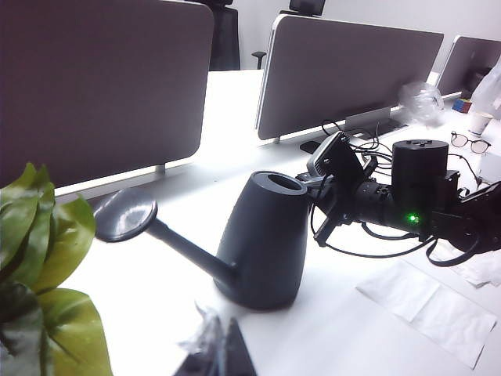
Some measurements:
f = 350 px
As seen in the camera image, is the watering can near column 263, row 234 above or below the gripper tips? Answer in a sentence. The watering can near column 263, row 234 appears above the gripper tips in the camera image.
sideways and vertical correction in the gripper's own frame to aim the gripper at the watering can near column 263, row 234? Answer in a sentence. Move 1.4 centimeters right and 19.8 centimeters down.
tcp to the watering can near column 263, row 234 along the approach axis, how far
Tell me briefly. Approx. 31.3 centimeters.
